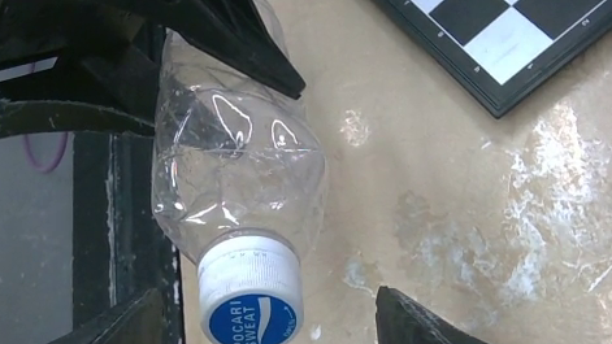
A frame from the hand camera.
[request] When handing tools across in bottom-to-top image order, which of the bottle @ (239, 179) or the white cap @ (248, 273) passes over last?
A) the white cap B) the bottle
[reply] B) the bottle
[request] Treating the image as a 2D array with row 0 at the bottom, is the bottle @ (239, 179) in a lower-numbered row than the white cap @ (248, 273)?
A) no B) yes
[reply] A) no
